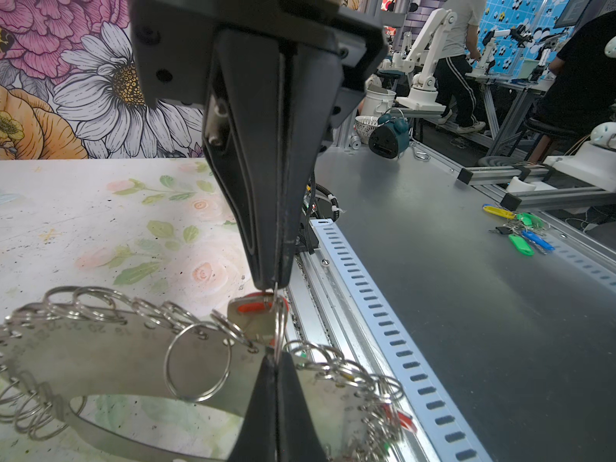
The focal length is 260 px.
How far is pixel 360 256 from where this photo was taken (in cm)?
38.4

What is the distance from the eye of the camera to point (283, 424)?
0.066 metres

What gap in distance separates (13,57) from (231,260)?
58.6 cm

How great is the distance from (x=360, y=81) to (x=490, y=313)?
32.8 cm

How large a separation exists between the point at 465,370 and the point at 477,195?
437 mm

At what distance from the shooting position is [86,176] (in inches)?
17.17

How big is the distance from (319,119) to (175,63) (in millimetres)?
57

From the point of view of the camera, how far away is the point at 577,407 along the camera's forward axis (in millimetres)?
268

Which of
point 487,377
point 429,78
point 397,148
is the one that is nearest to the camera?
point 487,377

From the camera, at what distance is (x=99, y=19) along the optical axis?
0.440 meters

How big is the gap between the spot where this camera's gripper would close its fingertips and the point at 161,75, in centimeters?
11.6

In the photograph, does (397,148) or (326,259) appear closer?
(326,259)

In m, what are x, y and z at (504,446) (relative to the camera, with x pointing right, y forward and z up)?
(0.153, 0.231, -0.159)

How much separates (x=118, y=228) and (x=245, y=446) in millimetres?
393

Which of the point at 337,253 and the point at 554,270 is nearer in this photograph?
the point at 337,253

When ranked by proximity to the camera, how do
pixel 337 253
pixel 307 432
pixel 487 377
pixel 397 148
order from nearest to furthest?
pixel 307 432 < pixel 487 377 < pixel 337 253 < pixel 397 148

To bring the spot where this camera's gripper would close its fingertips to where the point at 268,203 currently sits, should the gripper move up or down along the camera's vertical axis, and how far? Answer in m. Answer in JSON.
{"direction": "up", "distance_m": 0.057}

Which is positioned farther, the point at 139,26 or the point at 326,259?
the point at 326,259

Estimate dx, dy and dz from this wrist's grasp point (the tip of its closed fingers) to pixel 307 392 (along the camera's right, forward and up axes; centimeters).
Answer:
(1.2, 0.9, -1.1)

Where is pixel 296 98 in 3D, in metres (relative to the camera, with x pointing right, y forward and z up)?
(-0.004, 0.087, 0.042)

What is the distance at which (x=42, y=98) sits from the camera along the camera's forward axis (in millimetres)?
470

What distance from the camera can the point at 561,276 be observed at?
42.0 centimetres

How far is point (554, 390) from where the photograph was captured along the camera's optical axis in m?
0.277

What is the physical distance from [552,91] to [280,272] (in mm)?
2975

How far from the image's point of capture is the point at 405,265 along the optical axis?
1.265 ft

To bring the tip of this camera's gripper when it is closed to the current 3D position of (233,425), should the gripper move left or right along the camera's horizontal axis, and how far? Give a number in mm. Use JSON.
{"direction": "left", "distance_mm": 46}

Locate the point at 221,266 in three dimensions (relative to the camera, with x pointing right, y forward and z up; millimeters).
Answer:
(-112, 325, -43)
